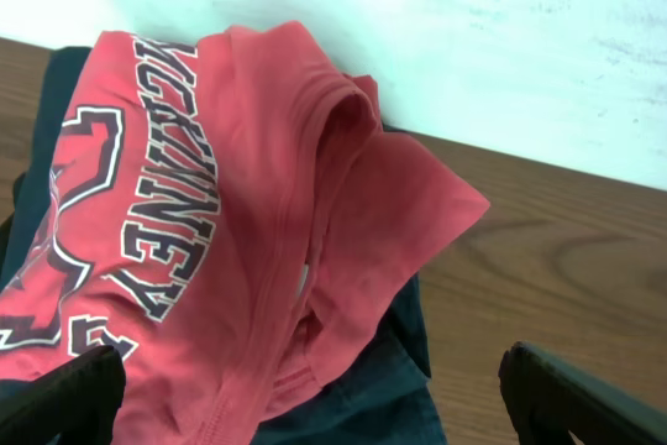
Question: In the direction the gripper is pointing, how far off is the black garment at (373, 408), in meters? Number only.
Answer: 0.076

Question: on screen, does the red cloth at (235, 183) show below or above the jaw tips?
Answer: Above

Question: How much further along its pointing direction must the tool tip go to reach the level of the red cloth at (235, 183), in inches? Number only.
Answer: 5.6

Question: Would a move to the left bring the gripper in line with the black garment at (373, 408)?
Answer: No

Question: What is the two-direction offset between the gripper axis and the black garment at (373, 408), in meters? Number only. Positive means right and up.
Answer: 0.032, -0.109

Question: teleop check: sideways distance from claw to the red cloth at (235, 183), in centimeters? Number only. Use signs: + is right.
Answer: -4.4

